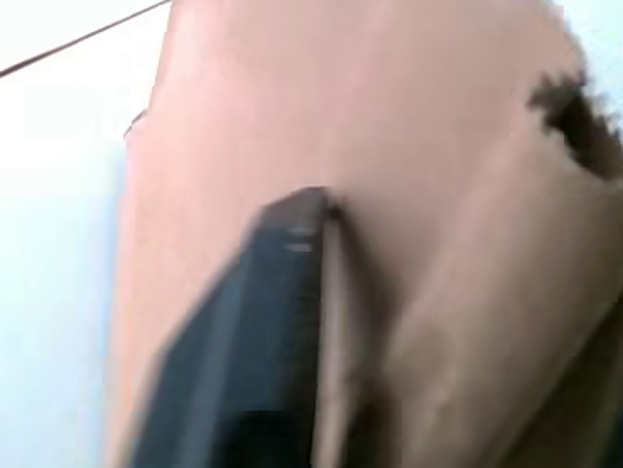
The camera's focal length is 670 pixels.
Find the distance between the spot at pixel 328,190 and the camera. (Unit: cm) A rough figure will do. 10 centimetres
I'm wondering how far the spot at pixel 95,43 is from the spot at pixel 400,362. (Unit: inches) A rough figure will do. 11 inches
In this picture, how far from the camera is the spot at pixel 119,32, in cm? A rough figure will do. 32 centimetres
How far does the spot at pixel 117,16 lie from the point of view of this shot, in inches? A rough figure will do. 13 inches
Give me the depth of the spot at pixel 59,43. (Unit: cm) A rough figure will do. 30 centimetres
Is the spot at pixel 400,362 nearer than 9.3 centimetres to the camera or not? Yes
